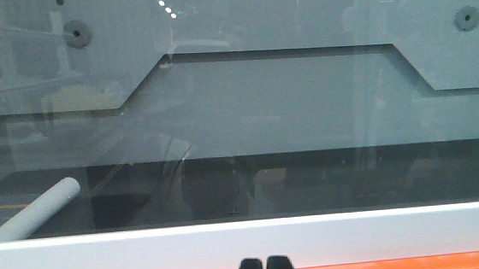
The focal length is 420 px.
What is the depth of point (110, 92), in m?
0.911
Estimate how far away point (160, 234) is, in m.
0.270
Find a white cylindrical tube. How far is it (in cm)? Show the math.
Location: (20, 227)
Endpoints: (32, 202), (46, 221)
Size in the image = sqrt((46 - 32)^2 + (221 - 202)^2) = 24 px
True size ≈ 3.3 cm
Distance = focal length * true size / size in the image = 420 * 3.3 / 24 = 57.8 cm
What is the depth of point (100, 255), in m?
0.269
